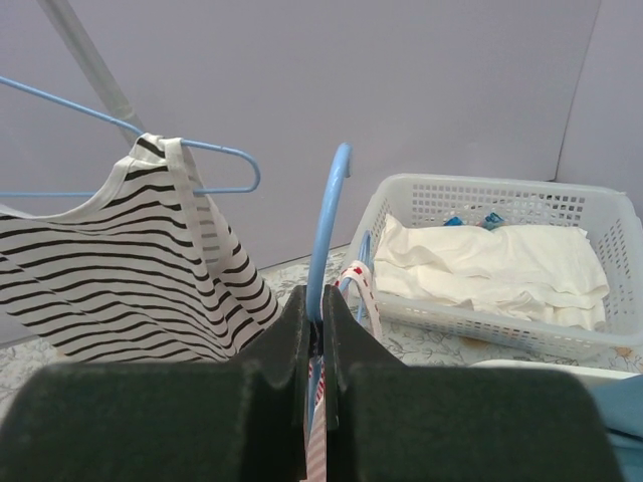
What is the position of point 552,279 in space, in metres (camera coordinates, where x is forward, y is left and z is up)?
(0.527, -0.310, -0.046)

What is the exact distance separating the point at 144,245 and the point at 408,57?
437 mm

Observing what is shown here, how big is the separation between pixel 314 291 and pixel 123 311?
383 mm

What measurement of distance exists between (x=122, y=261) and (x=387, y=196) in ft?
1.367

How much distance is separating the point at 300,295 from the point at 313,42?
18.80 inches

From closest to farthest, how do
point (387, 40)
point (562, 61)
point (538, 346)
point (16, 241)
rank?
point (16, 241) < point (538, 346) < point (387, 40) < point (562, 61)

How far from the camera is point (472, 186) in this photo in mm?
619

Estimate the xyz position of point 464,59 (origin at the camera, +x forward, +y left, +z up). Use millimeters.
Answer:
(569, -207, 270)

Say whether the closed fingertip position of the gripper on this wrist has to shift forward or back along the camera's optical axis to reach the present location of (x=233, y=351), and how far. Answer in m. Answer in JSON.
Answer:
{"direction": "forward", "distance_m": 0.257}

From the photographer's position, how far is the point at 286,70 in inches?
20.82

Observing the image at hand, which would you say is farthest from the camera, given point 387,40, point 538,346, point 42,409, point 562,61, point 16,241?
point 562,61

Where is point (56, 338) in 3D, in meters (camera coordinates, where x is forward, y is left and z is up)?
(0.445, 0.302, -0.107)

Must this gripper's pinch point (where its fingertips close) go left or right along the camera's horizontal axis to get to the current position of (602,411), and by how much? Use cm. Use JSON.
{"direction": "right", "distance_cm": 27.1}

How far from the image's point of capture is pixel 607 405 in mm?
373

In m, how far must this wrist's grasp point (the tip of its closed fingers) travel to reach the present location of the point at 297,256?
0.595

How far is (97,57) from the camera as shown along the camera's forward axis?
0.339 m

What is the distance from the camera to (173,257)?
34.0cm

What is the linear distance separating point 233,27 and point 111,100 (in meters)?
0.200

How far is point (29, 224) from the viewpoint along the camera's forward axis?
1.070ft

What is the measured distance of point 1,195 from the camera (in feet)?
1.803

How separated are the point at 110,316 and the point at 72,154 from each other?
9.75 inches

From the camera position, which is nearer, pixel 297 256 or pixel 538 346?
pixel 538 346

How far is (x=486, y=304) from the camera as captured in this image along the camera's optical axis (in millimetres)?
463

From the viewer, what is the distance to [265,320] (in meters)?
0.407

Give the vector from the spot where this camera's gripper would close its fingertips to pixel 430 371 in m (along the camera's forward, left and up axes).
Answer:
(-0.116, -0.011, 0.008)

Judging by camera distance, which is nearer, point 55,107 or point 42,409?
point 42,409

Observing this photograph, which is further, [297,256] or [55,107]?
[297,256]
